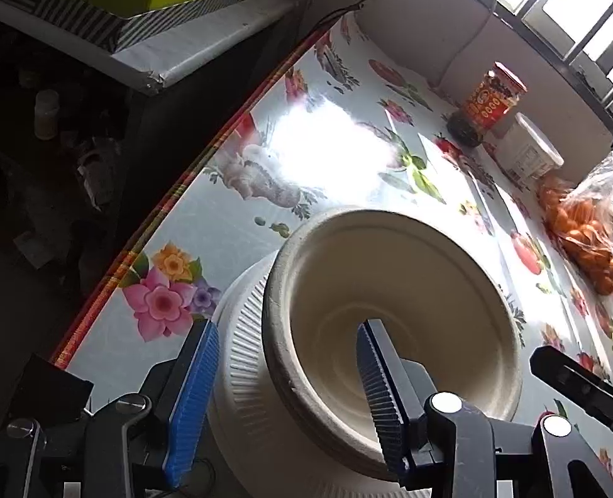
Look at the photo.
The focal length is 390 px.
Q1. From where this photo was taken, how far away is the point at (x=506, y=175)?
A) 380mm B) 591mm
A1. B

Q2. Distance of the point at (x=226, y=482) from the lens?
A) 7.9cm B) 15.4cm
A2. B

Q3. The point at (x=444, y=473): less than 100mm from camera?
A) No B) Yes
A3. B

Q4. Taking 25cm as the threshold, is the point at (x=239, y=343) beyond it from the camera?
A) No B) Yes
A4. A

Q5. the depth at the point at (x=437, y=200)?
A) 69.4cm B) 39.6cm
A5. B

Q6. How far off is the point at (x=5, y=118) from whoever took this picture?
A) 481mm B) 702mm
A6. A

